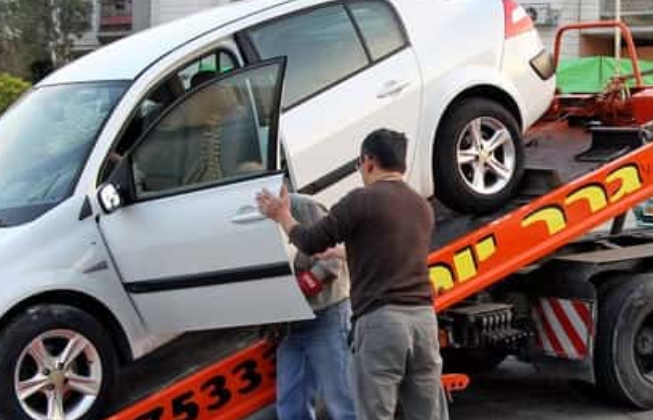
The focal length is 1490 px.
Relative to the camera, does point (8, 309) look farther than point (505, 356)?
No

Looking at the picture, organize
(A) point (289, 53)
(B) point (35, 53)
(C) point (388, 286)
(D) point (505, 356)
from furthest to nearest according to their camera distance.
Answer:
(B) point (35, 53), (D) point (505, 356), (A) point (289, 53), (C) point (388, 286)

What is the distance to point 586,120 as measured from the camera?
9.60 m

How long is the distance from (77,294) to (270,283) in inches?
37.1

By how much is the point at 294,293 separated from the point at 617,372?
8.59 ft

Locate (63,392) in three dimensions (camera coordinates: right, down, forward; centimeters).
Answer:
(-123, 86, 725)

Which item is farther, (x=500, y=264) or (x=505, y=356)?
(x=505, y=356)

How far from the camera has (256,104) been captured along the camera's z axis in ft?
23.7

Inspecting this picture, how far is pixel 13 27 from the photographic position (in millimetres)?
52936

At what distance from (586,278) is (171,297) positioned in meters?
2.70

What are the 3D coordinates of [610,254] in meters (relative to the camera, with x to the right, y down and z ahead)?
(1.74, 0.28, 9.03)

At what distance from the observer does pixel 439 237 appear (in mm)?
8270

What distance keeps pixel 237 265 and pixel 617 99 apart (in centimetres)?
338

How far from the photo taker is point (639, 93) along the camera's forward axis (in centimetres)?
946

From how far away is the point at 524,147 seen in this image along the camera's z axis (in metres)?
8.84

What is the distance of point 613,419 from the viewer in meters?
8.91

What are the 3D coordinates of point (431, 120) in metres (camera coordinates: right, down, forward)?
(0.59, -0.50, 8.31)

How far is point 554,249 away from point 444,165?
803mm

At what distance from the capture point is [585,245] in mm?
9359

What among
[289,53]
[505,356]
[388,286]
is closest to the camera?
[388,286]

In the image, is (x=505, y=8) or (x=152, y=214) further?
(x=505, y=8)

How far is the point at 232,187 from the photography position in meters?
7.22

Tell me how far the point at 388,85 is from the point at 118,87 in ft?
4.74
